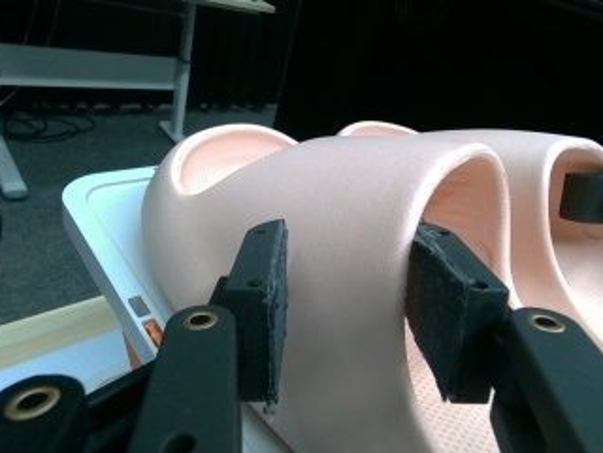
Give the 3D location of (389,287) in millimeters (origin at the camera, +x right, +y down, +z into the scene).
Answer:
(19, 13, 87)

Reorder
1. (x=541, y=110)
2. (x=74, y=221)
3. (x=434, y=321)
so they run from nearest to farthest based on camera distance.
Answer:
(x=434, y=321), (x=74, y=221), (x=541, y=110)

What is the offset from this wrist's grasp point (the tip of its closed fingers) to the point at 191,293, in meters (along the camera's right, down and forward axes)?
(-0.046, 0.013, 0.015)

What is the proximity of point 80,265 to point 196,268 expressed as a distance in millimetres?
1312

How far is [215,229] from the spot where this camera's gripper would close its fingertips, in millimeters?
44

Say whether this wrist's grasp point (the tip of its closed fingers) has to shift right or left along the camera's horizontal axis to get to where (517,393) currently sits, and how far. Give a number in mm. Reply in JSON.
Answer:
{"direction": "right", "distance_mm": 23}

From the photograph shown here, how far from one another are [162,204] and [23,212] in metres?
1.499

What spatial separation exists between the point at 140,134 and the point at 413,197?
2.118 meters

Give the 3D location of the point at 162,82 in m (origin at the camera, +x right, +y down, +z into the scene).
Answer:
(-0.644, -0.671, 1.915)

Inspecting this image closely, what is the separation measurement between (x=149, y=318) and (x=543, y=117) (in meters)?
1.287

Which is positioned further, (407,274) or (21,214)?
(21,214)

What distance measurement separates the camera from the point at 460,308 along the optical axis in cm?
7.1

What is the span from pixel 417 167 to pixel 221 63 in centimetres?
239.0

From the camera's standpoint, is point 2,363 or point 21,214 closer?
point 2,363

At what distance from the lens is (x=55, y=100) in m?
1.944

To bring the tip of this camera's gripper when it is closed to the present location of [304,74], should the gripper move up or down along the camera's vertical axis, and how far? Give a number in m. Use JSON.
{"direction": "up", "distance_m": 0.561}

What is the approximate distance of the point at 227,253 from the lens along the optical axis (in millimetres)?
123

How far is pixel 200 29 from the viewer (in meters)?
2.082

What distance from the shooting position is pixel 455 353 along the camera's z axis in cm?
7.3

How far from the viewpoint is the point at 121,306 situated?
146 millimetres

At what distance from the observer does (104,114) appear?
6.754 feet

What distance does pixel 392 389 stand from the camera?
3.29 inches

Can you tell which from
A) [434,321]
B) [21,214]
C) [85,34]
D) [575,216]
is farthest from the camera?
[85,34]

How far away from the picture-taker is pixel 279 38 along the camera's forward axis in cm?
237.5

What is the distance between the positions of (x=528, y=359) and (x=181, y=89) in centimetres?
206.6

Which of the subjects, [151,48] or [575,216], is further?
[151,48]

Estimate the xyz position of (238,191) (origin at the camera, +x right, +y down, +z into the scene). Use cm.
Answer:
(-2.0, -1.1, 13.3)
